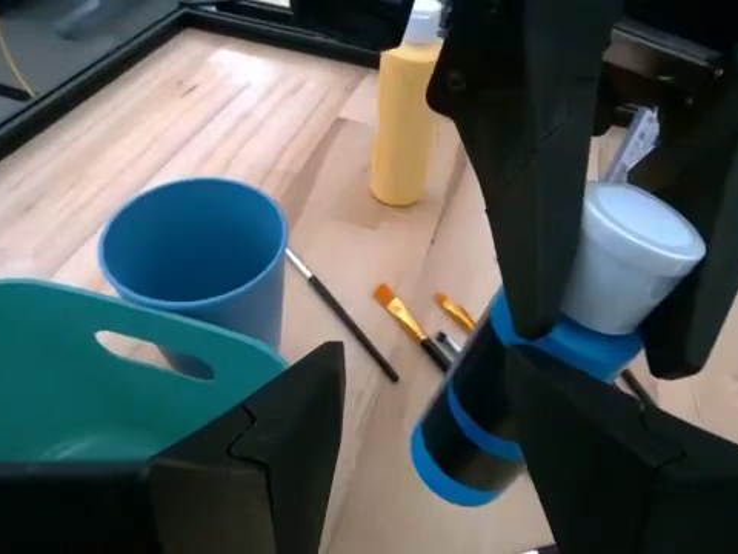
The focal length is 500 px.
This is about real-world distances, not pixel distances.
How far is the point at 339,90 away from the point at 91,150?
0.262m

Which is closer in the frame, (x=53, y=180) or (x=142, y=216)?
(x=142, y=216)

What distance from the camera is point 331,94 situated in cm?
56.1

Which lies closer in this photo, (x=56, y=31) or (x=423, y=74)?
(x=423, y=74)

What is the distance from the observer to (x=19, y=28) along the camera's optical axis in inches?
90.86

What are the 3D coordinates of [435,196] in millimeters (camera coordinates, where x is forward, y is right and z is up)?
(458, 62, 74)

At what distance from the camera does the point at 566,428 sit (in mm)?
77

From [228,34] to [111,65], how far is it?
0.506ft

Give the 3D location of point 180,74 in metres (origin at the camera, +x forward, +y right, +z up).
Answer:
(0.567, -0.212, 0.228)

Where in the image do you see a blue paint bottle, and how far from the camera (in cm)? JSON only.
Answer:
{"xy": [474, 420], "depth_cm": 12.3}

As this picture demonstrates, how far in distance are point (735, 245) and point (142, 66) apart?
2.045ft

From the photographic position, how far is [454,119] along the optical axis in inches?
5.55

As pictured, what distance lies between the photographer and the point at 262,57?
604 mm

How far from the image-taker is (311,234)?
0.414 m

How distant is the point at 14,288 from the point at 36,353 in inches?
1.39

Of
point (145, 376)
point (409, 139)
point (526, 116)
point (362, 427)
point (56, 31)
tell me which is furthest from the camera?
point (56, 31)

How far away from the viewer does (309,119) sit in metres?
0.525

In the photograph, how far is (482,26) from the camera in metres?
0.116
